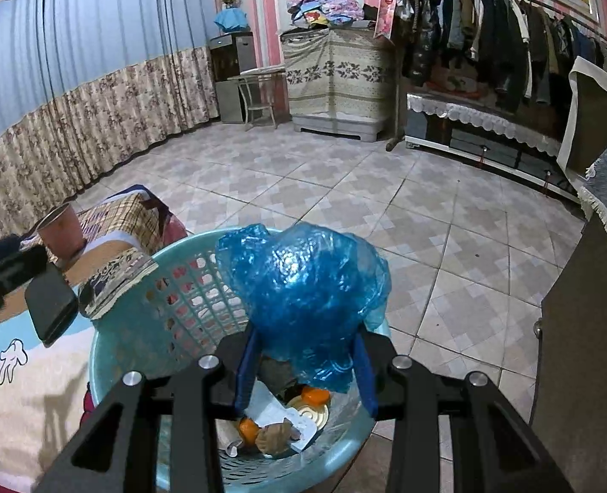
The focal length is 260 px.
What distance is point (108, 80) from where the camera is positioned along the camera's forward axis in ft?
5.043

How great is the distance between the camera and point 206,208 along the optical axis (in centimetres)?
126.5

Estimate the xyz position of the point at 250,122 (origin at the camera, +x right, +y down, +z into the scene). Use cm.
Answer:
(-54.6, -127.3, 245.3)

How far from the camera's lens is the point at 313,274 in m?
0.096

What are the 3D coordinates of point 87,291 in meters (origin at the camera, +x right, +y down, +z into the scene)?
(-0.232, 0.049, 0.208)

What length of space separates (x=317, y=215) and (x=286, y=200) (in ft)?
0.663

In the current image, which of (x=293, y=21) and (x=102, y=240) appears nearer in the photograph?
(x=102, y=240)

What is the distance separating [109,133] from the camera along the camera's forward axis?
1.799m

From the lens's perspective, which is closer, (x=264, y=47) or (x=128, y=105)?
(x=128, y=105)

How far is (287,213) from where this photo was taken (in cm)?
116.9

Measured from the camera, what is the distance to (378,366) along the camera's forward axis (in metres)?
0.075

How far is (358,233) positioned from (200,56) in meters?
2.664

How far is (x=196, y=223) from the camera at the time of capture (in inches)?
46.24

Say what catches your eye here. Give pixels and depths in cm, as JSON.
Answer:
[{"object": "crumpled blue plastic bag", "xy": [307, 289], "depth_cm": 9.4}, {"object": "light blue perforated basket", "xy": [167, 306], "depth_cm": 26.1}]

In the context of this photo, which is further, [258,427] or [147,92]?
[147,92]

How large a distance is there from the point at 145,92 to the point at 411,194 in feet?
8.368

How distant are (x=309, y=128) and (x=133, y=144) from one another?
5.761ft

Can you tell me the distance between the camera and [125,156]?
2.063 m
